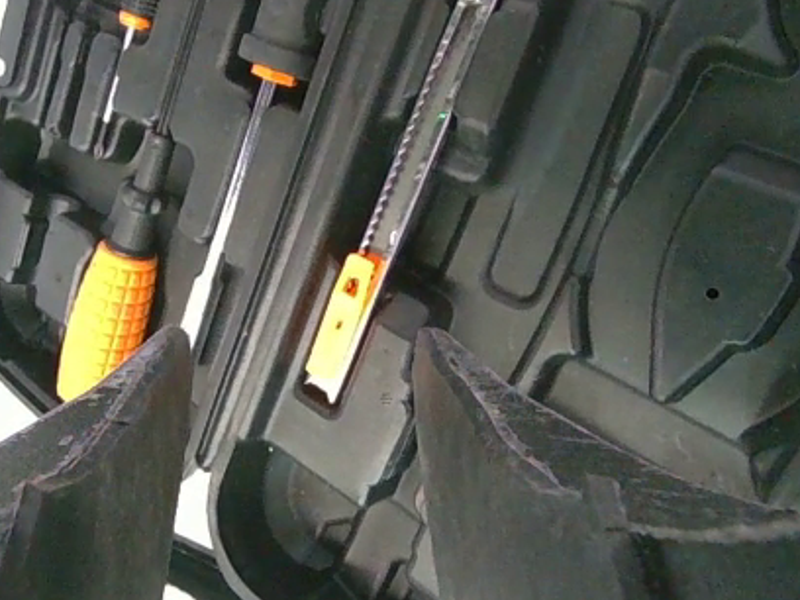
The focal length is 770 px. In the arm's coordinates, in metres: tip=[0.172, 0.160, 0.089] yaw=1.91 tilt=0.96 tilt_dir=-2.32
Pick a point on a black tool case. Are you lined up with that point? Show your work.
Black tool case: pixel (671, 232)
Going straight down, the gripper lands at: (439, 299)
Error right in the picture ≈ 0.057 m
Error up in the picture ≈ 0.019 m
Picture right, in the arm's axes = (cos(yaw), sin(yaw)) = (cos(1.91), sin(1.91)) = (-0.333, 0.943)
Picture up, in the arm's axes = (-sin(yaw), cos(yaw)) = (-0.943, -0.333)
Move = error right × picture right + error up × picture up = 0.057 × (-0.333, 0.943) + 0.019 × (-0.943, -0.333) = (-0.037, 0.047) m
Goal = tip + move = (0.172, 0.160) + (-0.037, 0.047) = (0.135, 0.207) m
Length of the move = √((-0.037)² + 0.047²) = 0.060 m
Lined up (within 0.02 m)? 0.060 ≥ 0.02, so no
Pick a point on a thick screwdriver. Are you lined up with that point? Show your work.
Thick screwdriver: pixel (110, 312)
Going straight down, the gripper lands at: (439, 299)
Error right in the picture ≈ -0.116 m
Error up in the picture ≈ -0.013 m
Picture right, in the arm's axes = (cos(yaw), sin(yaw)) = (cos(1.91), sin(1.91)) = (-0.333, 0.943)
Picture up, in the arm's axes = (-sin(yaw), cos(yaw)) = (-0.943, -0.333)
Move = error right × picture right + error up × picture up = -0.116 × (-0.333, 0.943) + (-0.013) × (-0.943, -0.333) = (0.051, -0.105) m
Goal = tip + move = (0.172, 0.160) + (0.051, -0.105) = (0.223, 0.055) m
Length of the move = √(0.051² + (-0.105)²) = 0.117 m
Lined up (within 0.02 m)? 0.117 ≥ 0.02, so no
